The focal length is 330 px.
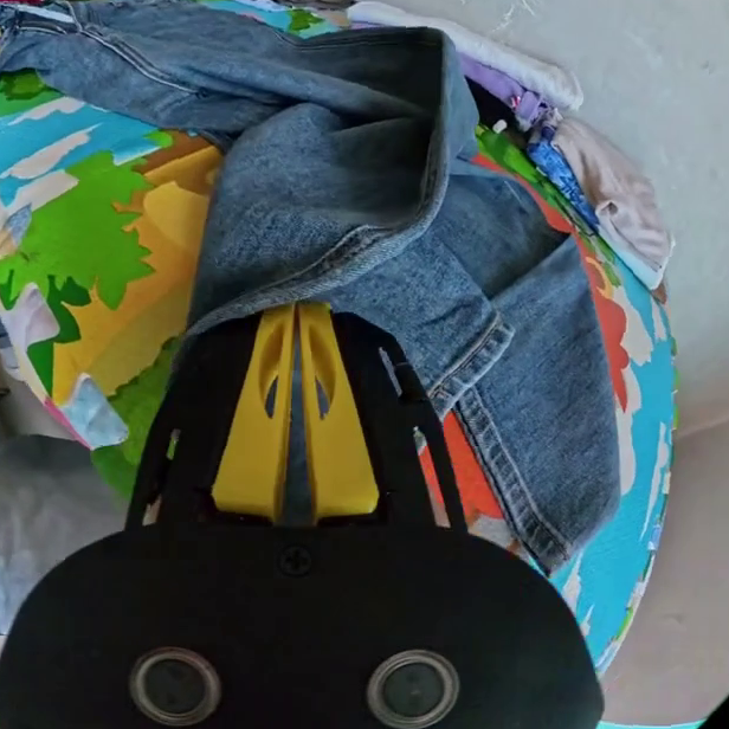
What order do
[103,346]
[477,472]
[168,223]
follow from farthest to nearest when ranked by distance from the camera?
1. [477,472]
2. [168,223]
3. [103,346]

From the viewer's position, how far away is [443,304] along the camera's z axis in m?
0.225

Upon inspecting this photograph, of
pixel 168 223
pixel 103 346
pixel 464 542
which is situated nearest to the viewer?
pixel 464 542

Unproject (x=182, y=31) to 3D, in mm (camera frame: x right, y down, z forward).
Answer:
(-219, -432, 242)

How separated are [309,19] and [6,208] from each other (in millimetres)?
691

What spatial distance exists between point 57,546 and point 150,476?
35.3 cm

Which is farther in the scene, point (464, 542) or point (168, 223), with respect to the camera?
point (168, 223)

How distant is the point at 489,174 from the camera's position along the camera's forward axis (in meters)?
0.340

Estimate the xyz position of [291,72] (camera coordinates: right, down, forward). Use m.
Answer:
(-0.055, -0.265, 0.223)

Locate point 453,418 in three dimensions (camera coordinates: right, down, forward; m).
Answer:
(0.067, 0.040, 0.247)

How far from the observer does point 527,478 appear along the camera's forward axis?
0.248 m

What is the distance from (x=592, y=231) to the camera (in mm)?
520

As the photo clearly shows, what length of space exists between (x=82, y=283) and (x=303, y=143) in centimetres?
19.5

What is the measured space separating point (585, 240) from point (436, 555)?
595mm

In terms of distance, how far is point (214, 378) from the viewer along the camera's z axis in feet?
0.264

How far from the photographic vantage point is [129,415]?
16.0 centimetres

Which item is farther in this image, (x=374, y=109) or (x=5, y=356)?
(x=5, y=356)

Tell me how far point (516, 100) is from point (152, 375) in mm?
644

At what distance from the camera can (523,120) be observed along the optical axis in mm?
467

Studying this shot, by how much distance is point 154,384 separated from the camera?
169mm

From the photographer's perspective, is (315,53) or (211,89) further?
(315,53)

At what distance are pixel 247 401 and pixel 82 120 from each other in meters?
0.364

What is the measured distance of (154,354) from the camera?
17.3cm
